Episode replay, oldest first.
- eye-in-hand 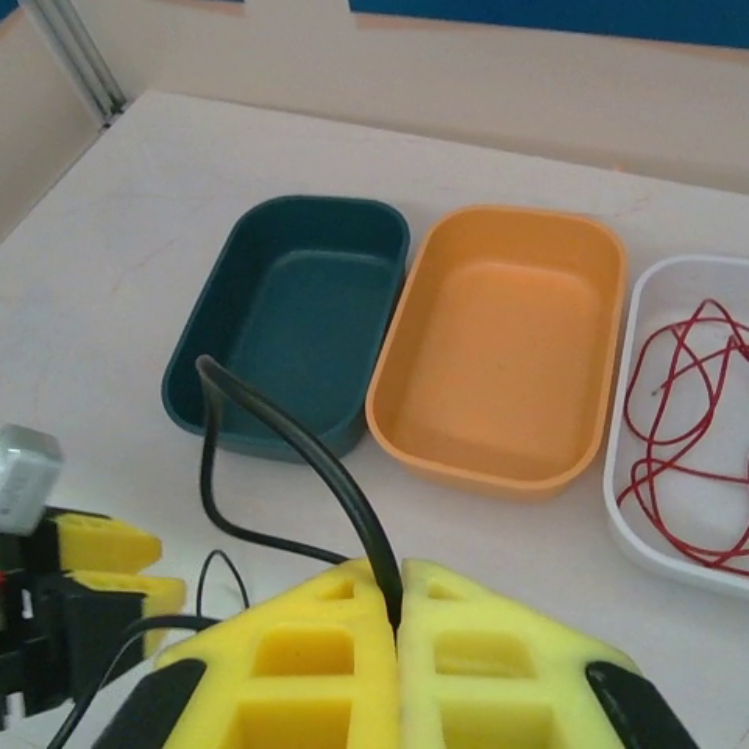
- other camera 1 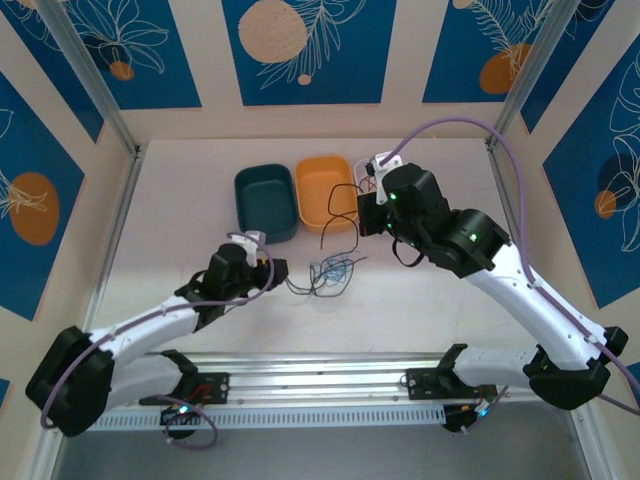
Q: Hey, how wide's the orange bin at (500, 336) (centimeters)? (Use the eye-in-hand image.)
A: 16.5 cm
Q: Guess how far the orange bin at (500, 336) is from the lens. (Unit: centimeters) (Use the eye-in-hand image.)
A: 52.5 cm
